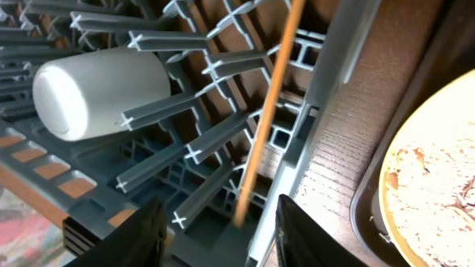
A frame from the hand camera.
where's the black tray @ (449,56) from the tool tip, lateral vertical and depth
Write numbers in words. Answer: Right by fourteen centimetres, then up by four centimetres, then forward by nine centimetres
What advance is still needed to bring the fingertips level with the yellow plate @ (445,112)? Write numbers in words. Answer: Eight centimetres
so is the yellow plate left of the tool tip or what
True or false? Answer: False
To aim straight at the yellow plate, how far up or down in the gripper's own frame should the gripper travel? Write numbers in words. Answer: Up by one centimetre
